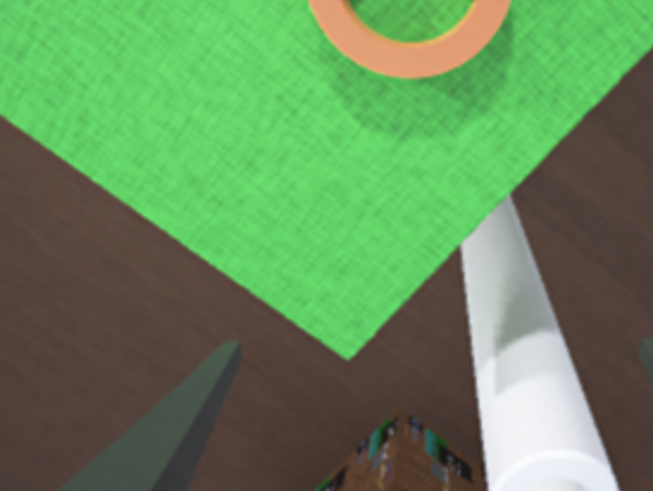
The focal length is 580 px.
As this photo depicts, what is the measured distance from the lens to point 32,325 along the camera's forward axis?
1.60 m

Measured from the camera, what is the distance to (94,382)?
1.65 metres

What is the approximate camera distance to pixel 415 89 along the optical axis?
323 millimetres

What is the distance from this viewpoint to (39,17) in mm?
343

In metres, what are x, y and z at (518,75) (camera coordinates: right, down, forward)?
(0.109, -0.097, 0.308)

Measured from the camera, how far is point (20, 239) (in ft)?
4.92

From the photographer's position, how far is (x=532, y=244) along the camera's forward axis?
1.29 meters

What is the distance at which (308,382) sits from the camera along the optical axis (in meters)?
1.55

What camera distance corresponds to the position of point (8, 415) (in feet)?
5.68

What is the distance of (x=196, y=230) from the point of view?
385 mm
